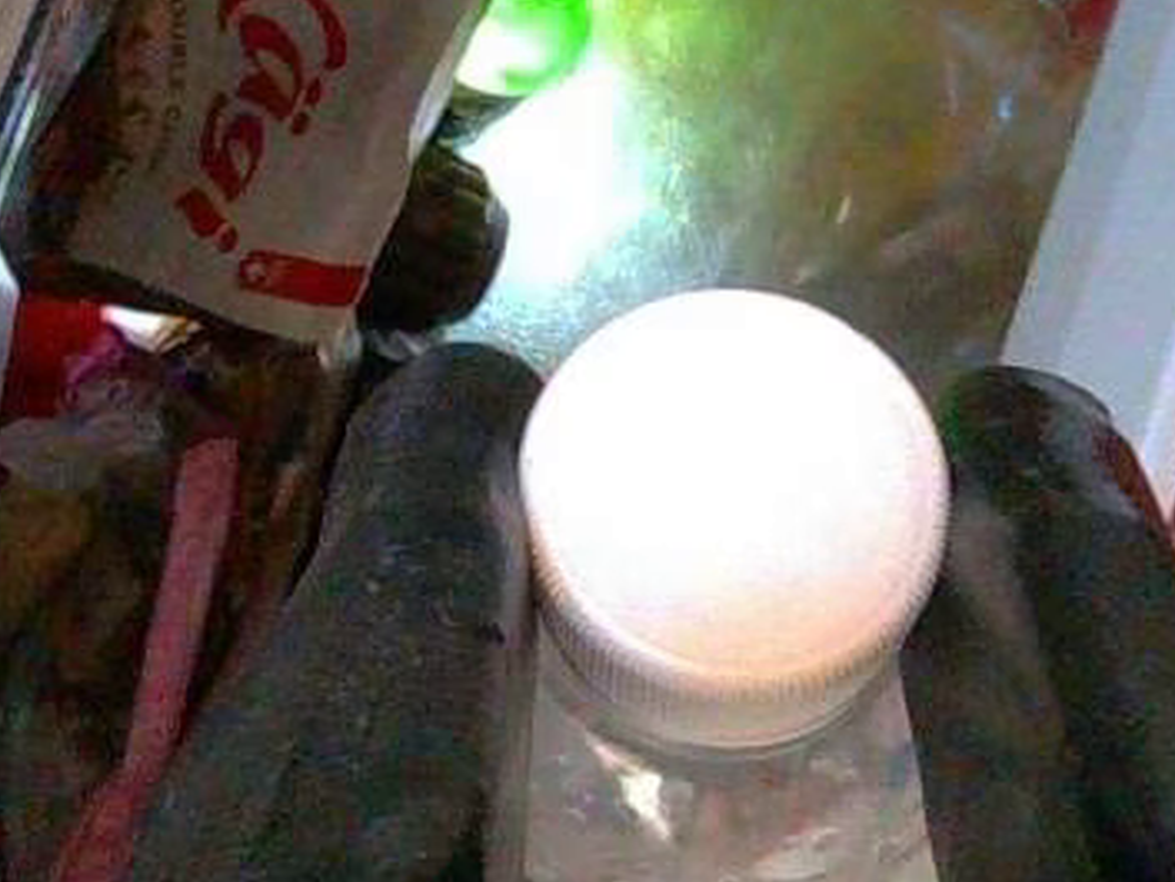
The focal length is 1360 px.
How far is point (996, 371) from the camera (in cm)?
9.5
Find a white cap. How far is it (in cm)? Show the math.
Position in the image: (733, 464)
Edge pixels: (703, 295), (777, 738)
Size in the image = sqrt((777 - 703)**2 + (738 - 295)**2) = 449 px
True size ~ 2.9 cm
Depth = focal length * true size / size in the image = 1360 * 2.9 / 449 = 8.8 cm
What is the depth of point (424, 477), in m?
0.082
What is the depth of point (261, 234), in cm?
36.2
